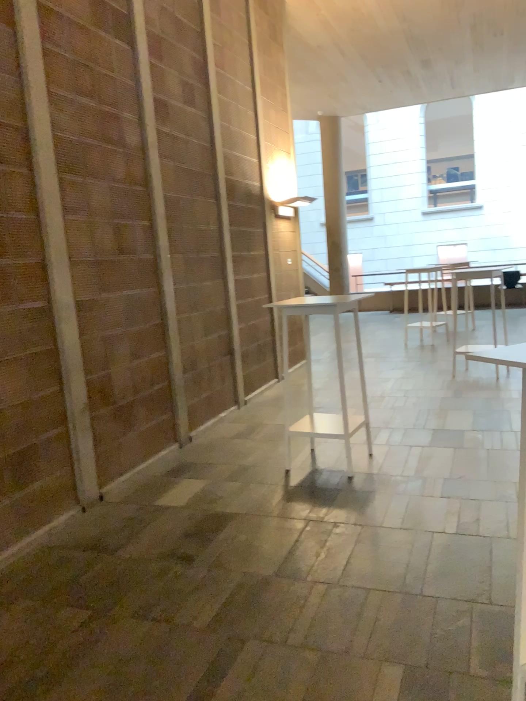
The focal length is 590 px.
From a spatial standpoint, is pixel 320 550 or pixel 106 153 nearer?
pixel 320 550

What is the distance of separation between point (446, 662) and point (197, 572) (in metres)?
1.22

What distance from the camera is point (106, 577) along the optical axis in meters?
2.85

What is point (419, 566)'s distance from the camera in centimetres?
272

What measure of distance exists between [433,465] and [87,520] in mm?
2256

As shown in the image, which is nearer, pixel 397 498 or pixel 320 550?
pixel 320 550

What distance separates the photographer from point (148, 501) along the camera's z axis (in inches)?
147

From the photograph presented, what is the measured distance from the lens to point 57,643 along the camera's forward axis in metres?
2.37

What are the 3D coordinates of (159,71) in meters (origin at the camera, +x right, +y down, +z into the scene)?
(-0.86, -2.28, 4.80)

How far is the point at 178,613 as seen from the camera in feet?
8.22

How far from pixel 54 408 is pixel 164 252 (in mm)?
1734

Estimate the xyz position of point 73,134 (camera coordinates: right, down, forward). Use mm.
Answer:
(-1198, -1351, 3688)

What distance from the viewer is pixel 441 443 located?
172 inches

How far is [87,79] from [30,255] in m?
1.35

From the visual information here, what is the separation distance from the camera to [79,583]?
2809 millimetres

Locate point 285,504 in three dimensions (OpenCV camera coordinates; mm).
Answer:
(126, 939, 3531)

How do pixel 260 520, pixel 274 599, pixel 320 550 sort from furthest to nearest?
pixel 260 520
pixel 320 550
pixel 274 599

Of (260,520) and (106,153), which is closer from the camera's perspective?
(260,520)

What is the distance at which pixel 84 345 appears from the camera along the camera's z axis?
12.3 ft

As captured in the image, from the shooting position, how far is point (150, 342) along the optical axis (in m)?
4.54

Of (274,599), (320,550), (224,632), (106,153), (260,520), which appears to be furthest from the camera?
(106,153)

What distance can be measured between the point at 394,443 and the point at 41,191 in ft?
9.77

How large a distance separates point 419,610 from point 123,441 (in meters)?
2.43
